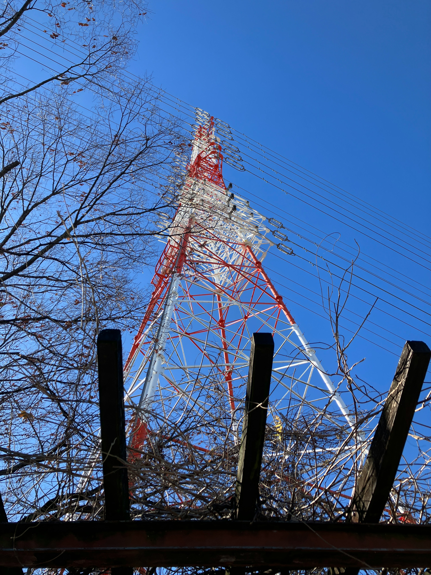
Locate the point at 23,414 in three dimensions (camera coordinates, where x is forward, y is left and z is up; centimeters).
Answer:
(280, 138, -91)

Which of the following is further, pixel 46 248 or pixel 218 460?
pixel 46 248

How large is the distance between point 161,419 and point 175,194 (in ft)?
11.6

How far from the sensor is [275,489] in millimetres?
2193

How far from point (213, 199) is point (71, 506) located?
681 centimetres

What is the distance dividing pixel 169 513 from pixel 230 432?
2.08 feet

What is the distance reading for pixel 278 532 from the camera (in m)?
1.72

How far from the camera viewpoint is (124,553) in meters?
1.63

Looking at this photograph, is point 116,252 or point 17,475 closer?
point 17,475

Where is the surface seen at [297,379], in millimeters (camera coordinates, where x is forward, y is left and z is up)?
(2627, -554, -619)

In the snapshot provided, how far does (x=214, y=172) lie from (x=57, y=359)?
23.4 ft

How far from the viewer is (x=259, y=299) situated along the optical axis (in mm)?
7062

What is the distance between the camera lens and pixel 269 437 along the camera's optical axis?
245cm

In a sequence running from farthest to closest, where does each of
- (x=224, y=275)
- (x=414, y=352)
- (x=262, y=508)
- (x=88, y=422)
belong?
(x=224, y=275), (x=88, y=422), (x=262, y=508), (x=414, y=352)

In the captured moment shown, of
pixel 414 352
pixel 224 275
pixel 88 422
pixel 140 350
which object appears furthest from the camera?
pixel 224 275

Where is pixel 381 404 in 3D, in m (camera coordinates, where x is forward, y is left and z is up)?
(1.90, -0.81, -0.57)

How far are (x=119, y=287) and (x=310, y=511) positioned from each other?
9.00 feet

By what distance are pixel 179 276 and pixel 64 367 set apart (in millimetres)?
2905

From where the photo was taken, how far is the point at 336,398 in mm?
4363

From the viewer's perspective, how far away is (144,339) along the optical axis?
4.91 meters

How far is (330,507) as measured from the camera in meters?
1.93

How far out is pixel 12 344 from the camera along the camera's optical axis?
3486mm
